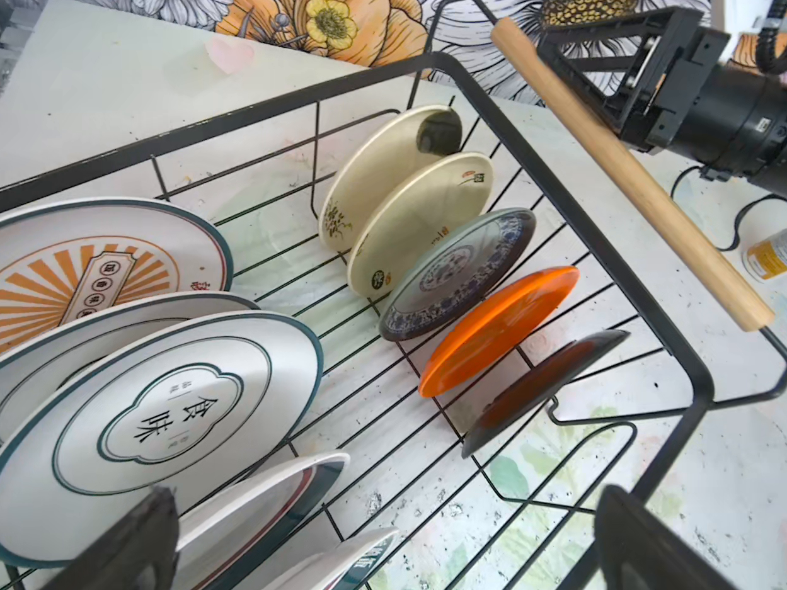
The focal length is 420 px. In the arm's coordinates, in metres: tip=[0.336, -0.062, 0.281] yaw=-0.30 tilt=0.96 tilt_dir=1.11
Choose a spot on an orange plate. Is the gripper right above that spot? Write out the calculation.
Orange plate: pixel (482, 322)
Spot straight below the gripper: (306, 512)
Error right in the picture ≈ 0.098 m
Error up in the picture ≈ 0.104 m
Picture right, in the arm's axes = (cos(yaw), sin(yaw)) = (cos(-0.30), sin(-0.30)) = (0.955, -0.296)
Picture up, in the arm's axes = (-sin(yaw), cos(yaw)) = (0.296, 0.955)
Move = error right × picture right + error up × picture up = 0.098 × (0.955, -0.296) + 0.104 × (0.296, 0.955) = (0.124, 0.070) m
New position = tip + move = (0.336, -0.062) + (0.124, 0.070) = (0.460, 0.008) m
Distance to move = √(0.124² + 0.070²) = 0.142 m
Lined up (within 0.02 m)? 0.142 ≥ 0.02, so no
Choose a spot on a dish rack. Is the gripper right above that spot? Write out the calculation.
Dish rack: pixel (406, 466)
Spot straight below the gripper: (306, 512)
Error right in the picture ≈ 0.081 m
Error up in the picture ≈ 0.031 m
Picture right, in the arm's axes = (cos(yaw), sin(yaw)) = (cos(-0.30), sin(-0.30)) = (0.955, -0.296)
Picture up, in the arm's axes = (-sin(yaw), cos(yaw)) = (0.296, 0.955)
Move = error right × picture right + error up × picture up = 0.081 × (0.955, -0.296) + 0.031 × (0.296, 0.955) = (0.087, 0.006) m
New position = tip + move = (0.336, -0.062) + (0.087, 0.006) = (0.423, -0.056) m
Distance to move = √(0.087² + 0.006²) = 0.087 m
Lined up (within 0.02 m)? 0.087 ≥ 0.02, so no
